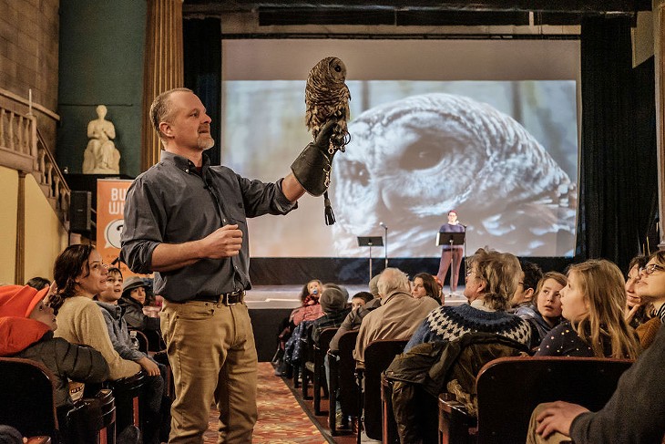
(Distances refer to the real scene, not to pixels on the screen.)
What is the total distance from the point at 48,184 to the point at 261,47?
14.0ft

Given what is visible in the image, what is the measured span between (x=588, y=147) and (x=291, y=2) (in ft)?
17.5

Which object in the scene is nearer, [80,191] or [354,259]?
[80,191]

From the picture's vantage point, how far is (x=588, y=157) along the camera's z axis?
42.4ft

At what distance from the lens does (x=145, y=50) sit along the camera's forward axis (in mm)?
11977

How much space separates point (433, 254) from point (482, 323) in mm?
9782

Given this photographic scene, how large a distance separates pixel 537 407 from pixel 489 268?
5.11 ft

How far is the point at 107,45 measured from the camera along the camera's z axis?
12.5 m

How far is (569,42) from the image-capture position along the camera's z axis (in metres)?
13.5

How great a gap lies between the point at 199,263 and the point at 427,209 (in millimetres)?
10555

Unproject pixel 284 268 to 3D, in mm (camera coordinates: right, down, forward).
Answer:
(-763, 741, 12875)

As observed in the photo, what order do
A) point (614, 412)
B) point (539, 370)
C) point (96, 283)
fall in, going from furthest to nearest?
1. point (96, 283)
2. point (539, 370)
3. point (614, 412)

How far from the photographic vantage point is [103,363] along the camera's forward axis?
2.85m

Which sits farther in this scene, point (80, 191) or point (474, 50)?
point (474, 50)

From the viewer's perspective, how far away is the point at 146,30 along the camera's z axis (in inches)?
471

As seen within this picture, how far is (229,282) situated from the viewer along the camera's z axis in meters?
2.29

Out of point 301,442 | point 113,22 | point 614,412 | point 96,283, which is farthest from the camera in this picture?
point 113,22

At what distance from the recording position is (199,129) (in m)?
2.40

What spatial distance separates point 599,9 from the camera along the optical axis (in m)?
11.8

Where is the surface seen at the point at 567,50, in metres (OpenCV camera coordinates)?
(3.91, -2.85, 13.44)

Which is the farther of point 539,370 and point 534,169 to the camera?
point 534,169

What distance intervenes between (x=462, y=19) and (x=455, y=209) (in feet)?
10.9

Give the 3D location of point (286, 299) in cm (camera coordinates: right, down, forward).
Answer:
(-63, 106, 1101)
